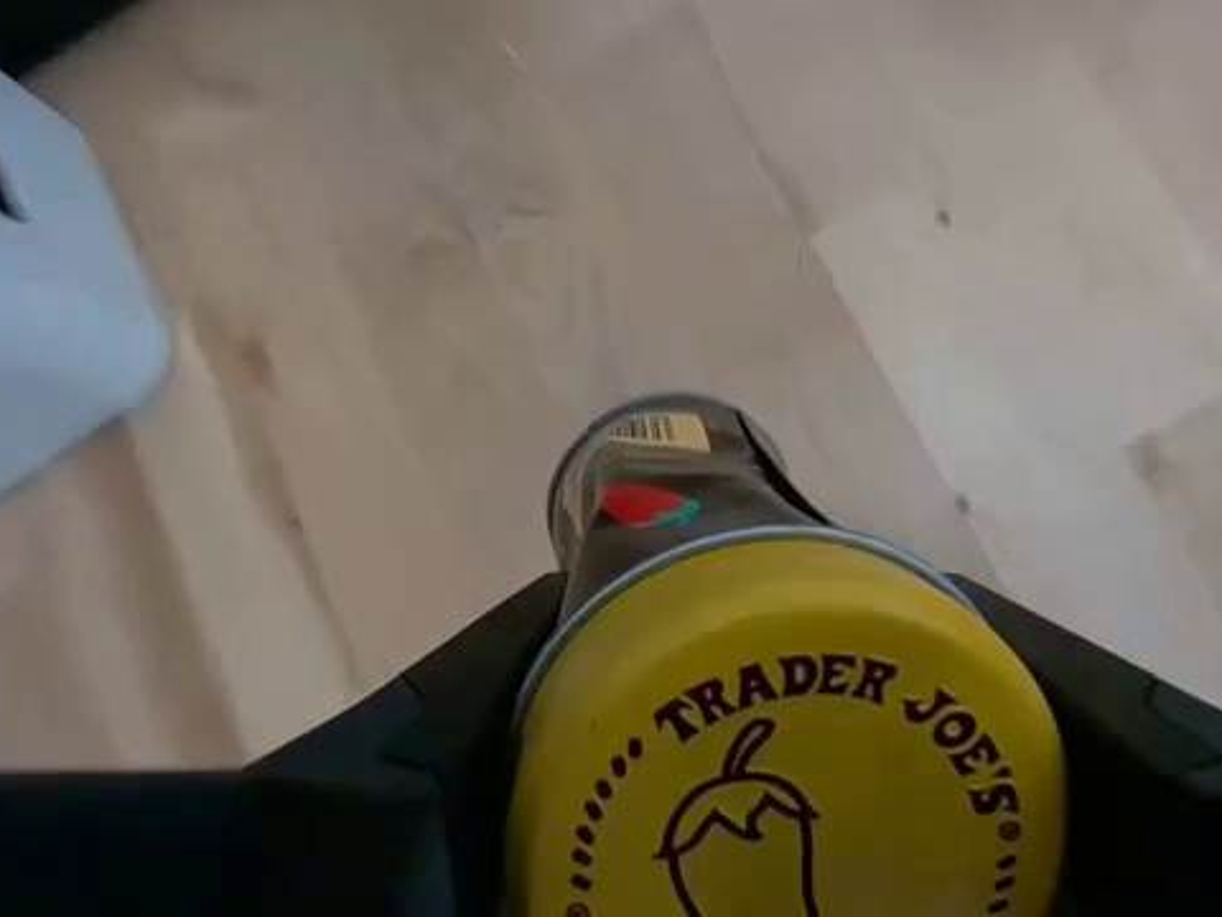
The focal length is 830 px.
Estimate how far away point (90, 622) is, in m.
0.284
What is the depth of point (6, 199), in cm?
25.7
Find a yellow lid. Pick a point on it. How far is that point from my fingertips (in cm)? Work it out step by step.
Where the fingertips would meet: pixel (751, 602), depth: about 10.9 cm
Yellow lid: pixel (790, 762), depth: about 6.7 cm
Ahead = object depth - fingertip depth = 6.7 - 10.9 = -4.2 cm
Right of the fingertips: about -0.1 cm
Down from the fingertips: about 0.6 cm
Distance = sqrt(ahead^2 + right^2 + down^2) = sqrt((-4.2)^2 + (-0.1)^2 + 0.6^2) = 4.2 cm
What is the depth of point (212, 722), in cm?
27.1
